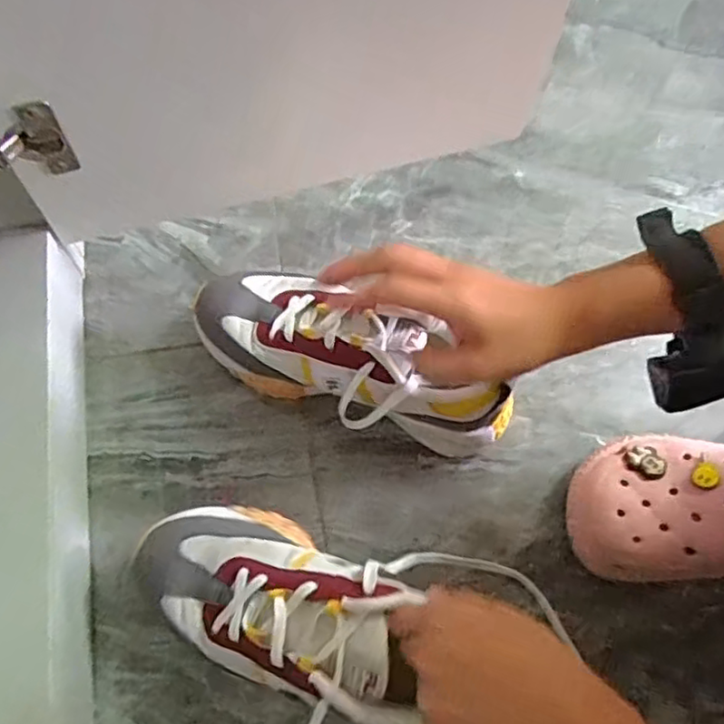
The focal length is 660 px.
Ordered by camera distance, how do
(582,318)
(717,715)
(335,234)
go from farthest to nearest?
(335,234) → (717,715) → (582,318)

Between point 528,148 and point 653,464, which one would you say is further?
point 528,148

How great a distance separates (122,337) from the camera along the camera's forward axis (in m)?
0.556

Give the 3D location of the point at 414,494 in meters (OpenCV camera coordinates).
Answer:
(0.041, 0.104, 0.518)

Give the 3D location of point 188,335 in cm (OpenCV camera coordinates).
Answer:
(-14.6, -2.3, 55.2)

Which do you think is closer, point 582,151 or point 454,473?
point 454,473

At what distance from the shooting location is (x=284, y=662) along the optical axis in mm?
382

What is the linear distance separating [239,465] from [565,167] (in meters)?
0.426

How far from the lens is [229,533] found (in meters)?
0.427

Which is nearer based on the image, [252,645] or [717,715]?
[252,645]

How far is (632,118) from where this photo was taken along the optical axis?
26.61 inches

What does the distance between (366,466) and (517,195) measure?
0.304 metres

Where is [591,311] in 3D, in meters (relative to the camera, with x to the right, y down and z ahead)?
(0.134, -0.030, 0.385)

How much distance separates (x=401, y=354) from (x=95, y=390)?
0.844 ft

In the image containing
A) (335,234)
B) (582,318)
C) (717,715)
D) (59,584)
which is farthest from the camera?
(335,234)

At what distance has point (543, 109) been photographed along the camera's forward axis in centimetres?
67.9

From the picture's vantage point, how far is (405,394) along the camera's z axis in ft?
1.505

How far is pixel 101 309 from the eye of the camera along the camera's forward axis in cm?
56.6

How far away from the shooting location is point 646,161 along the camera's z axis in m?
0.663

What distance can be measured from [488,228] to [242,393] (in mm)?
276

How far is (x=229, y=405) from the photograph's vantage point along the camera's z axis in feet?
1.751

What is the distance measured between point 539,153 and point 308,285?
301 mm

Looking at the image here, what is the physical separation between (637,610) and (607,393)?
0.171 meters
